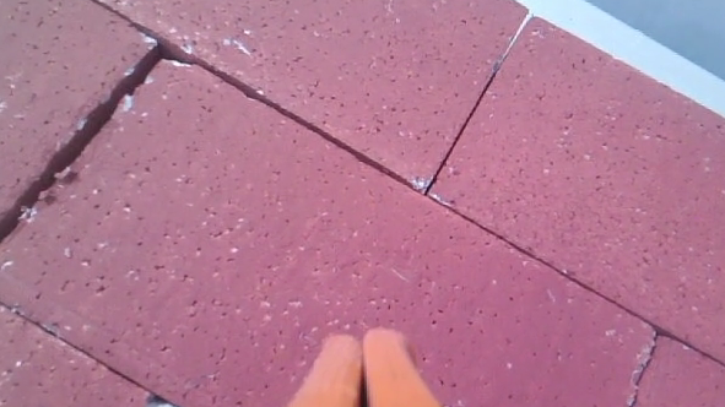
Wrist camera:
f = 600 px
What is the projected distance from the fingertips to the brick seen at 595,167 along the approach direction?
=> About 16.1 cm.
How far to the left or right of where the gripper is pointing is the brick seen at 595,167?
=> 10.4 cm right.
